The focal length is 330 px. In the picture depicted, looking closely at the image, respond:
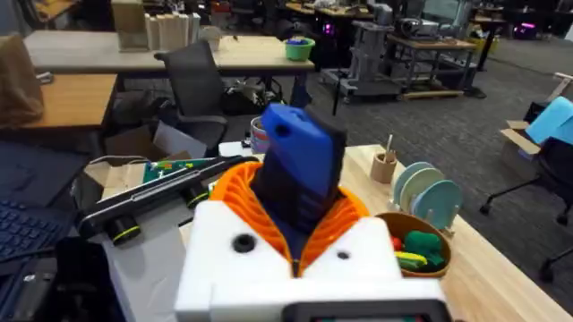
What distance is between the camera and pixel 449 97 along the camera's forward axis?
460.7 centimetres

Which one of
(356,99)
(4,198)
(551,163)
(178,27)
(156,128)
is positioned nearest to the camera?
(4,198)

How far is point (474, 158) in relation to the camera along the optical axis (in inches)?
120.35

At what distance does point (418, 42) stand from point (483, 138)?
148.3cm

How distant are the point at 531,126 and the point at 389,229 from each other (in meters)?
1.688

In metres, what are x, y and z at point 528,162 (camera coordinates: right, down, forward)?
(2.027, 0.056, 2.785)

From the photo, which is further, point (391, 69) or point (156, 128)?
point (391, 69)

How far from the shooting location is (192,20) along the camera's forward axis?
2.177 m

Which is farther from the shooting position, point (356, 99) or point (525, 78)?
point (525, 78)

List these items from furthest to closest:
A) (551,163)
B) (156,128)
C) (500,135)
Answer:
(500,135) → (551,163) → (156,128)

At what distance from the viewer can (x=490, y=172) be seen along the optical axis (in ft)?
9.358

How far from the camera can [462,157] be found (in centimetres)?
305.6

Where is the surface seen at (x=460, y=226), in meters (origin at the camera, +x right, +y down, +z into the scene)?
(0.374, 0.157, 0.721)

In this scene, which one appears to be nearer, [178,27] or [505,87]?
[178,27]

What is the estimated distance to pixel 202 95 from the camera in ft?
5.494

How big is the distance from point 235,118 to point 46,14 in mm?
2052

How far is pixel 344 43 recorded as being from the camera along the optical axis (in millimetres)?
4812

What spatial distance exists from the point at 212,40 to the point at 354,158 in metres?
1.733

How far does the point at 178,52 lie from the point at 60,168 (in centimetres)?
104.8

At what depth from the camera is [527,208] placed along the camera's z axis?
2.400m

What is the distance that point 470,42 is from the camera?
4615 millimetres

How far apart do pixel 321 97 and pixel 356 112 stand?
1.837ft

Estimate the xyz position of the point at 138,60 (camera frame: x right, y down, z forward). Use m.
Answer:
(-0.902, -0.567, 1.938)
